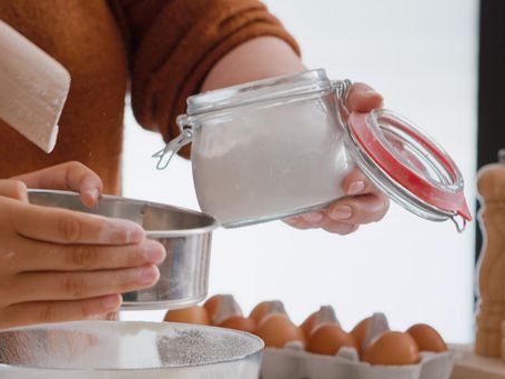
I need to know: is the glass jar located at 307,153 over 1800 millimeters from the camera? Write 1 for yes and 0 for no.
0
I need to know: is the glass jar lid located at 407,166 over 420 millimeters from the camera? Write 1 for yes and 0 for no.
1
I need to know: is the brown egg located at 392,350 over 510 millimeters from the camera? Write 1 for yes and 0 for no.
1
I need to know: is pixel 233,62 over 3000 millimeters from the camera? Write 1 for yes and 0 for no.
0
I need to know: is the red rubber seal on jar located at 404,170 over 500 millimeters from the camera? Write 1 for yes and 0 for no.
1
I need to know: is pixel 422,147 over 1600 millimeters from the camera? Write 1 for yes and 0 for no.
0
